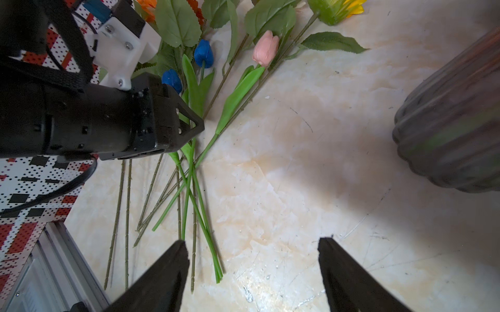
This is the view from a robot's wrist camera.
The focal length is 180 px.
will need to grip the pink tulip at column 266, row 47, how wide is it Approx. 32 mm.
Between the blue bloom at column 204, row 54 and the pink tulip at column 266, row 47, which is further from where the shot was taken? The blue bloom.
